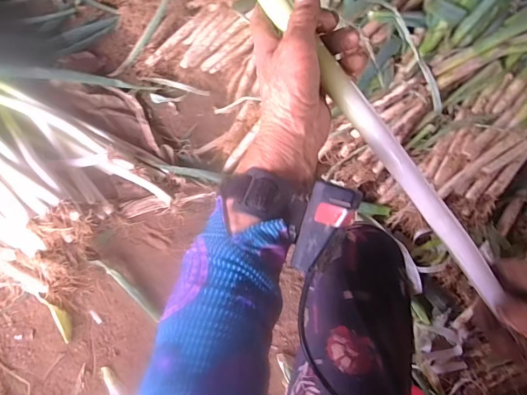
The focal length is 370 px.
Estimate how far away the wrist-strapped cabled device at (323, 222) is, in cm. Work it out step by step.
Opposite edges: (341, 185), (303, 273)
Actual size ~ 7.1 cm
Size in the image = sqrt((341 - 303)**2 + (273 - 185)**2) = 96 px
Distance from the camera = focal length * actual size / size in the image = 370 * 7.1 / 96 = 27.4 cm
